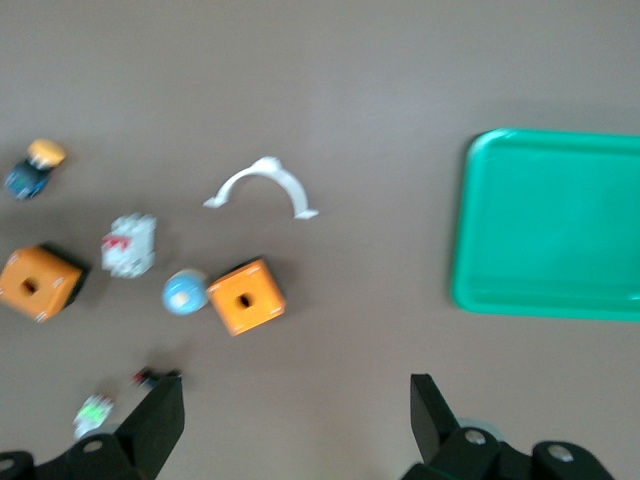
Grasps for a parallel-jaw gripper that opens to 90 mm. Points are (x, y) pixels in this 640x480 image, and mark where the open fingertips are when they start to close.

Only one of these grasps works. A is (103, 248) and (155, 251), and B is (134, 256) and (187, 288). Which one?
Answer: A

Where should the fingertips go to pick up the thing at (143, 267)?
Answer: [[102, 246], [156, 249]]

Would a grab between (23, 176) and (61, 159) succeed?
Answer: No

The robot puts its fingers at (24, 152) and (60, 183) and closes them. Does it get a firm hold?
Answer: Yes

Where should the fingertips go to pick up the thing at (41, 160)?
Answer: [[24, 156], [57, 183]]

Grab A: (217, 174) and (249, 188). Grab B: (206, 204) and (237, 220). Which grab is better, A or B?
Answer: A

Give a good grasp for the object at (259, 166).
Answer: [[253, 145], [265, 189]]

